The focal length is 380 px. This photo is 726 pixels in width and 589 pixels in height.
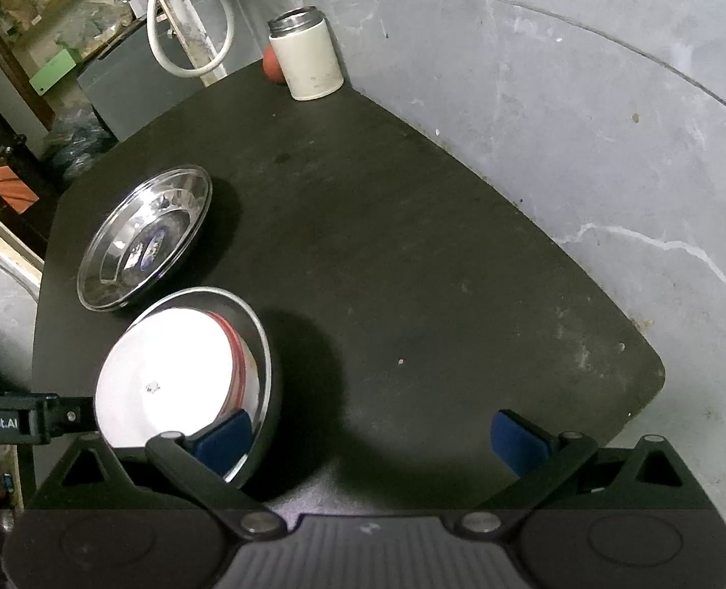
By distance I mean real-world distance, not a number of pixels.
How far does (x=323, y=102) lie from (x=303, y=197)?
16.8 centimetres

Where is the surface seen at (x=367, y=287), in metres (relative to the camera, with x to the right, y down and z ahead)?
(0.003, -0.005, 0.243)

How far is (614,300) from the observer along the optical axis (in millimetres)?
200

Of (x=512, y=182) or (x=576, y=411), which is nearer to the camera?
(x=576, y=411)

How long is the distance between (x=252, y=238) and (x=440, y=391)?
0.191 metres

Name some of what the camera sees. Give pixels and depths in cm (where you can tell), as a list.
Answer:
- steel bowl (260, 370)
- steel lid (297, 23): 32.8 cm
- black table (443, 274): 23.5 cm

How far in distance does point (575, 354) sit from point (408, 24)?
0.261 metres

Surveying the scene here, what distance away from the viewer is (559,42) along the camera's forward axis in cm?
13.5

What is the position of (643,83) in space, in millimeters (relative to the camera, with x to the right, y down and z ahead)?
(117, -93, 107)

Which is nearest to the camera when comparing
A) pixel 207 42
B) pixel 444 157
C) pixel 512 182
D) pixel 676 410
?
pixel 676 410

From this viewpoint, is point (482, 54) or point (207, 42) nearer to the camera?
point (482, 54)

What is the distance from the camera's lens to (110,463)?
0.206 feet

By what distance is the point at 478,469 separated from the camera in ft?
0.553

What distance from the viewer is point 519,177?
23.8cm

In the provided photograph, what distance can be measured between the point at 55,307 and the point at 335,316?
1.183ft

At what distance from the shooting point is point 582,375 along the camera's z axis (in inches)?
7.08

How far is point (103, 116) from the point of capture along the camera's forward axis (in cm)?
91.1

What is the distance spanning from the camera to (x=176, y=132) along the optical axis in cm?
46.5
